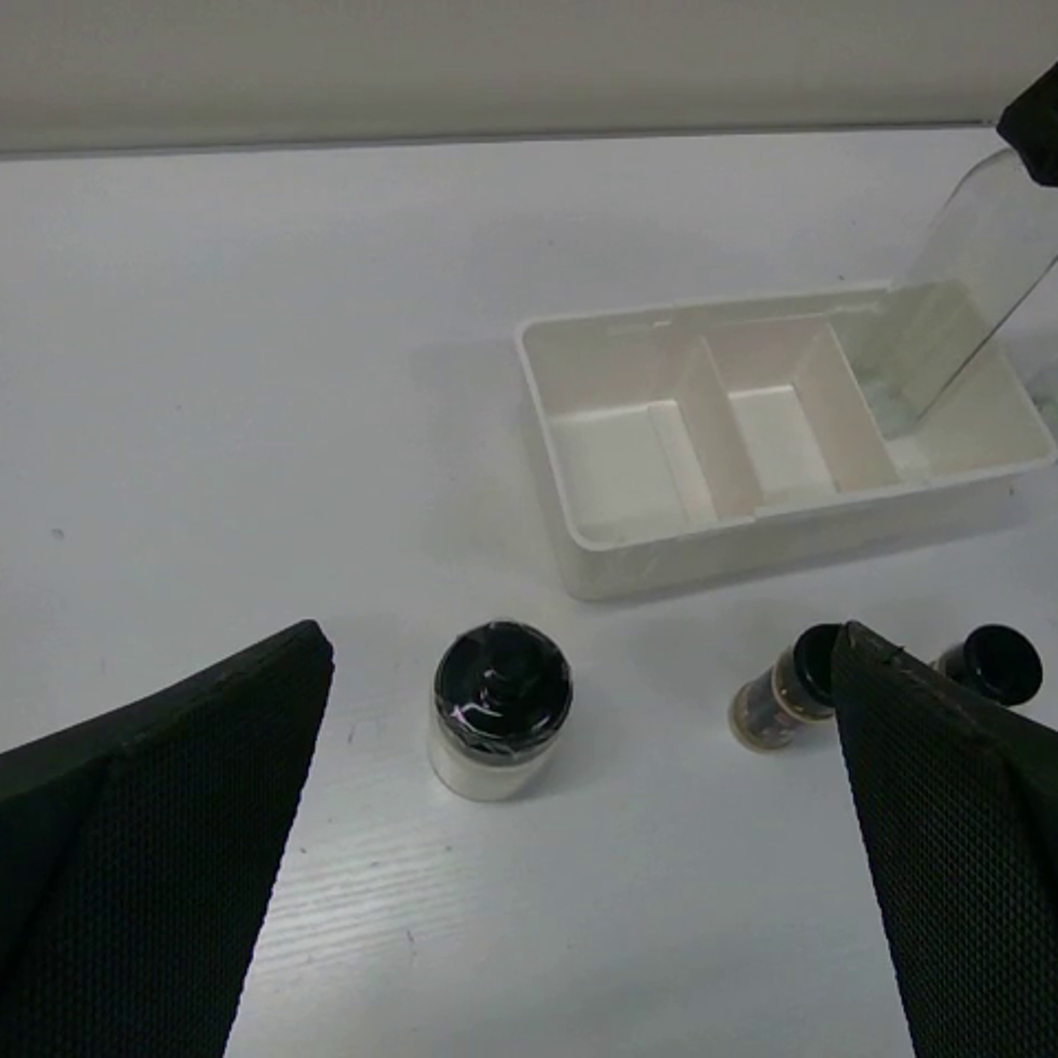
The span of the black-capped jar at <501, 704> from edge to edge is 5.4 cm.
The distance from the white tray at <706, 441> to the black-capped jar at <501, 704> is 25.1 cm.
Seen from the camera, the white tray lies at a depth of 54.0 cm.
